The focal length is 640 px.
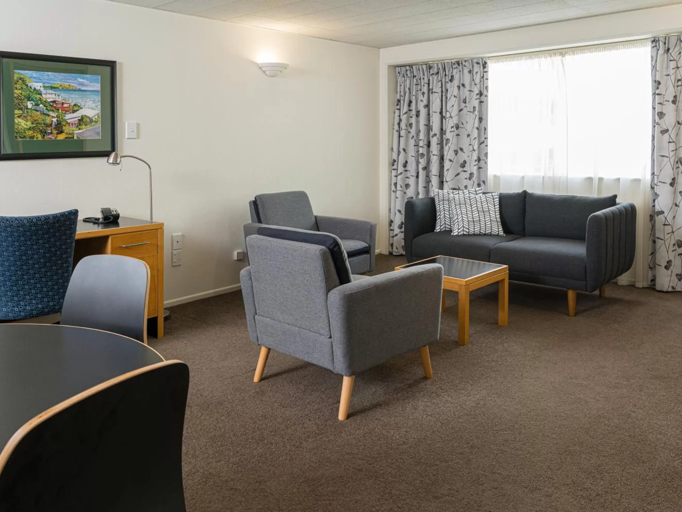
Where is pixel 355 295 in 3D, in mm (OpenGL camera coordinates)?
(69, -182, -2953)

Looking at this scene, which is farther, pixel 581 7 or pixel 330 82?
pixel 330 82

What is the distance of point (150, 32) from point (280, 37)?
1363 millimetres

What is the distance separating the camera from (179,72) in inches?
196

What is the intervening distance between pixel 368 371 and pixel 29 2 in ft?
10.4

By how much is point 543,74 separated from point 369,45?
181cm

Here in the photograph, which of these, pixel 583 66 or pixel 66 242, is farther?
pixel 583 66

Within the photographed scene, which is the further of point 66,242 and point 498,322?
point 498,322

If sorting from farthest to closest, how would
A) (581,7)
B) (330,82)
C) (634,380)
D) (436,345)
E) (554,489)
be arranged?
(330,82) → (581,7) → (436,345) → (634,380) → (554,489)

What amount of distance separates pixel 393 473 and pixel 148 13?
380cm

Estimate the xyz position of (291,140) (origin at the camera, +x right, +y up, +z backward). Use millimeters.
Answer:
(-466, 1085, -5979)

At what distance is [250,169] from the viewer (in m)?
5.66

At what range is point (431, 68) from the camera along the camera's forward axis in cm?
662

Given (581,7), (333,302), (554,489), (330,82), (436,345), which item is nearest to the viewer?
(554,489)

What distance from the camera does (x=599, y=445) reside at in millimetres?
2762

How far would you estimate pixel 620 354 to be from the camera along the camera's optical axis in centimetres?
390

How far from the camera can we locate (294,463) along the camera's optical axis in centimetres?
265

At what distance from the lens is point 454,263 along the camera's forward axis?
15.6 feet

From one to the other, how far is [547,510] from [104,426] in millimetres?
1805

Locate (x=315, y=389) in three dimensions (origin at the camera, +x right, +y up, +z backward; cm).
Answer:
(-14, -72, -341)

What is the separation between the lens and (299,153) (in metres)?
6.09

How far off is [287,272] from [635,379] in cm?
202

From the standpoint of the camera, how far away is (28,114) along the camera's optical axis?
13.4ft
